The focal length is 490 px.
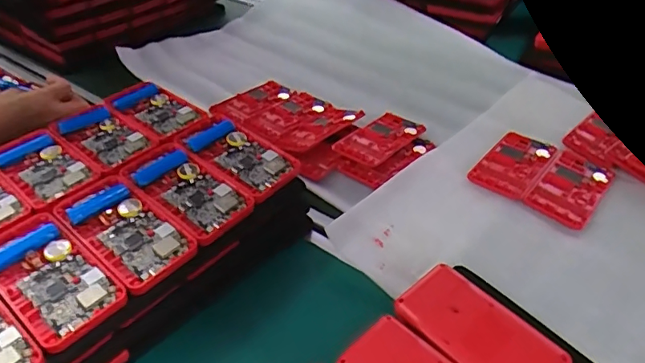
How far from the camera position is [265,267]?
1.488 ft

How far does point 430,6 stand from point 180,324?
2.228ft

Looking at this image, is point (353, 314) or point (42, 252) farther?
point (353, 314)

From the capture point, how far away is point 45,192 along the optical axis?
1.413 ft

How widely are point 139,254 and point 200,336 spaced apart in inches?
3.33

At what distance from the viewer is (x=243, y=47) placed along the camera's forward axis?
36.18 inches

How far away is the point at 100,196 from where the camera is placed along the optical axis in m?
0.42

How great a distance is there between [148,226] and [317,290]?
6.23 inches

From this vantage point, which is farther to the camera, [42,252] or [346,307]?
[346,307]

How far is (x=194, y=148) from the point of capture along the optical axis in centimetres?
48.6

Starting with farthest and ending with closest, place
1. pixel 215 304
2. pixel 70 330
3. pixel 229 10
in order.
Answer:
pixel 229 10 → pixel 215 304 → pixel 70 330

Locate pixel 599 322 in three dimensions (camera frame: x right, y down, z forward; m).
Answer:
(0.222, 0.113, 0.392)

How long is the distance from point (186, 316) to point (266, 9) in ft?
2.14

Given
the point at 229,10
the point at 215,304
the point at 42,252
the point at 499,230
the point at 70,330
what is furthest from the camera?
the point at 229,10

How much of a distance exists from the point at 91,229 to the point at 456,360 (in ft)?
0.99

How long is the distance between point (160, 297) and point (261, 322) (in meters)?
0.09

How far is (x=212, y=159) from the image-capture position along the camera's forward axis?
469 mm

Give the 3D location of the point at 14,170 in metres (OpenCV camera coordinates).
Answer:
(-0.283, -0.010, 0.452)

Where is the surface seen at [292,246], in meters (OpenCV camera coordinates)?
(-0.029, 0.063, 0.472)

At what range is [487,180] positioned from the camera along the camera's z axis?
0.53m

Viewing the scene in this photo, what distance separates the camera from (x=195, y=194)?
43.4 cm

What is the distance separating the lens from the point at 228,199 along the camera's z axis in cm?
43.0

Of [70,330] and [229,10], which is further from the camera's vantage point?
[229,10]
